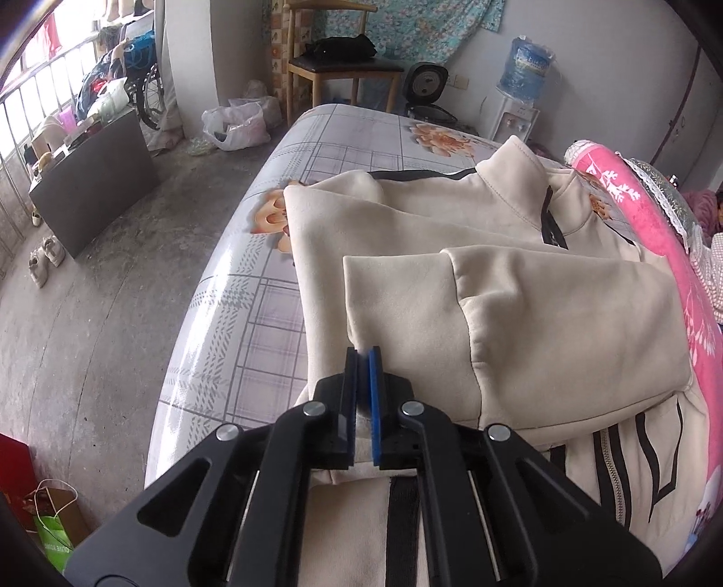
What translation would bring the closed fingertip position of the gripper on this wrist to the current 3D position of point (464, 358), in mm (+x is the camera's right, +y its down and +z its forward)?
(53, 2, 3)

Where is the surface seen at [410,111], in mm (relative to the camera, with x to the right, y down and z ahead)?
(241, -893, 1191)

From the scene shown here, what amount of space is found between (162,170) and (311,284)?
1.344m

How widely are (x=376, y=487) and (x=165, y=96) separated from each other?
1.794m

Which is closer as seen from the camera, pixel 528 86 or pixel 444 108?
pixel 528 86

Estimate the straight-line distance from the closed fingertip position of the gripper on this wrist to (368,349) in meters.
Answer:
0.006

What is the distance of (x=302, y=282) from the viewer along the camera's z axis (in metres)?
0.160

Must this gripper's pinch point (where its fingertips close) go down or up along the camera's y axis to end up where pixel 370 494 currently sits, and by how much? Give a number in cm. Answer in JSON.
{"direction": "down", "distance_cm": 6.5}

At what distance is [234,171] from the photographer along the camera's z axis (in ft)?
3.231

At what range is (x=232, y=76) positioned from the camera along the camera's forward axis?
0.971 m

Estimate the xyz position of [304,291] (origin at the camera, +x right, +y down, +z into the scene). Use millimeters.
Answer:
(-34, 2, 157)

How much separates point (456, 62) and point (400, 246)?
1682 mm

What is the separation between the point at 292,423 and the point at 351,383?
1.27 inches

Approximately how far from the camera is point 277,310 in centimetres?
16.6

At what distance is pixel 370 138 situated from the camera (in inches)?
12.00

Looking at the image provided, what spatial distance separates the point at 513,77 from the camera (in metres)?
1.021

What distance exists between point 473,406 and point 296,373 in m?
0.095

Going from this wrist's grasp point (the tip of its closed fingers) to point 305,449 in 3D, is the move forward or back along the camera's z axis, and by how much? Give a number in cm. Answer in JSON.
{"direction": "back", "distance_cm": 6.6}

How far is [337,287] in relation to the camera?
0.158 m

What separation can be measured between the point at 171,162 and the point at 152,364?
1003 millimetres

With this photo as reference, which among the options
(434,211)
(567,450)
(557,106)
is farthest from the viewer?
(557,106)

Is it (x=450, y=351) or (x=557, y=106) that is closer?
(x=450, y=351)

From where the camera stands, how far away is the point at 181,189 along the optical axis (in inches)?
35.61

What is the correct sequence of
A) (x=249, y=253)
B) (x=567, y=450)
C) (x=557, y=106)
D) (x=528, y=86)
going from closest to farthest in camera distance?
(x=567, y=450) < (x=249, y=253) < (x=528, y=86) < (x=557, y=106)

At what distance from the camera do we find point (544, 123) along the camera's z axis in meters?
1.312

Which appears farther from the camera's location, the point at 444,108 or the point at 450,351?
the point at 444,108

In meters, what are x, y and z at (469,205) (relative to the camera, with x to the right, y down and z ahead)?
(0.099, -0.076, 0.236)
